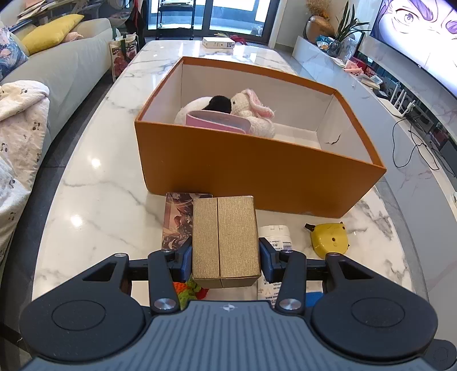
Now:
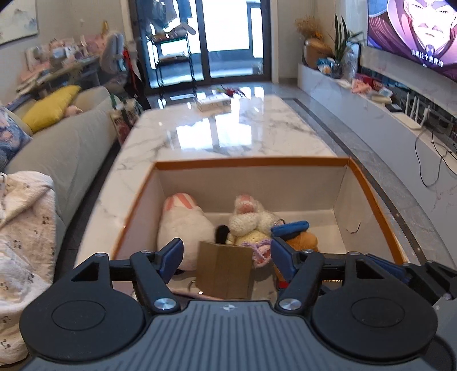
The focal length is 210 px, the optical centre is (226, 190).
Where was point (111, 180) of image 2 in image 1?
[119, 84]
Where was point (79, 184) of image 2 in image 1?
[71, 102]
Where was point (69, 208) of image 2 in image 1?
[57, 122]
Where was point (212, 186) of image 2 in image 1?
[226, 85]
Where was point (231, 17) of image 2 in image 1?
out of view
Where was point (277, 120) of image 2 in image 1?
[274, 67]
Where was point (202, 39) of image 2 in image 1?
out of view
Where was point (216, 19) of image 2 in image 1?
out of view
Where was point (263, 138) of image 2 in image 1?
hidden
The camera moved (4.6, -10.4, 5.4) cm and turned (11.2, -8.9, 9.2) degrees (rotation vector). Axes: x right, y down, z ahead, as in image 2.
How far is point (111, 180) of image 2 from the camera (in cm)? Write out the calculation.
In image 1: (119, 84)
Lens distortion: too large to triangulate
Depth by eye ≈ 42.4 cm
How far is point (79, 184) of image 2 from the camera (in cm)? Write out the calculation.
In image 1: (71, 102)
Lens distortion: too large to triangulate
Depth by eye ≈ 74.7 cm
